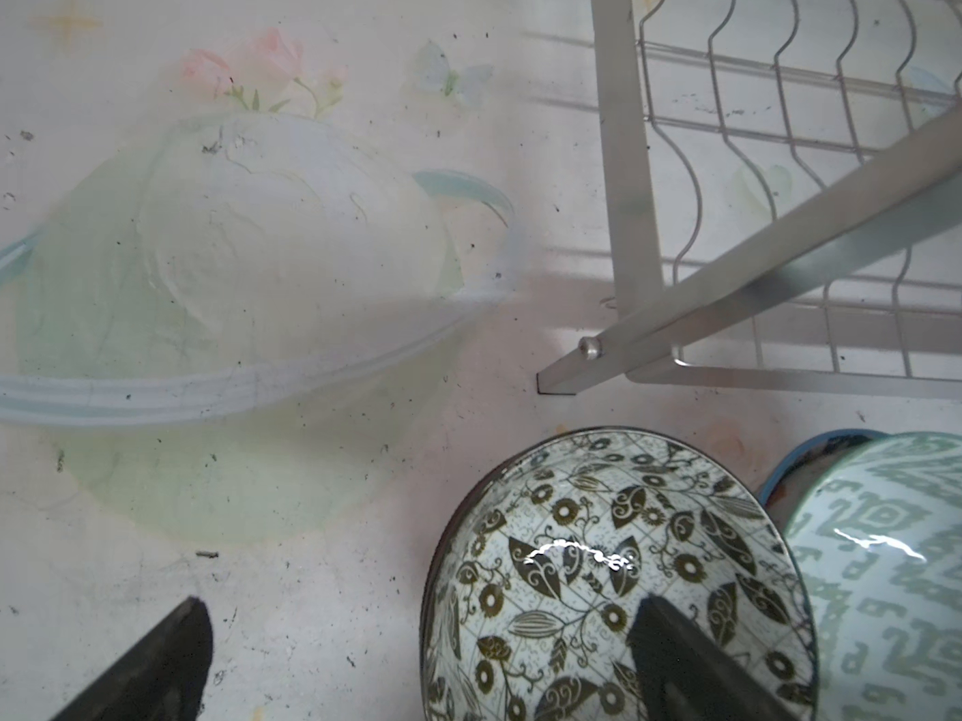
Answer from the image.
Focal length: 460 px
Lining my fingers up with the green geometric bowl at (956, 610) takes a sideways move of 0.217 m to the right.
From the hand's current position, the black-and-white floral bowl at (603, 574) is to the right.
